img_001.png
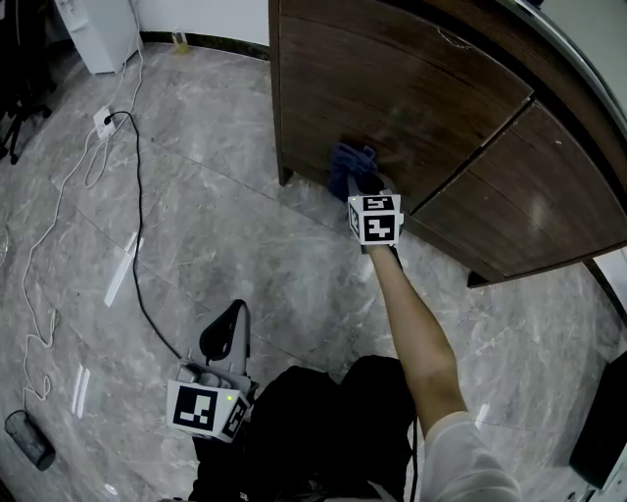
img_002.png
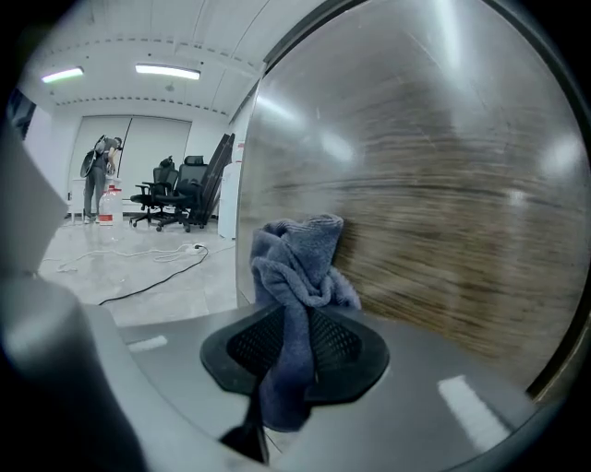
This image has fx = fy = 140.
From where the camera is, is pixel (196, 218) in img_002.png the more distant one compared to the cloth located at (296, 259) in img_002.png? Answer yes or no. Yes
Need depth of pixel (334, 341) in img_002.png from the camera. 6.9 cm
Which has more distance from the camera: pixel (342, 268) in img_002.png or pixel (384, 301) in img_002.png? Pixel (342, 268) in img_002.png
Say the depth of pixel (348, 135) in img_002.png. 7.7 cm
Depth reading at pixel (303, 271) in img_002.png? 9.7 cm
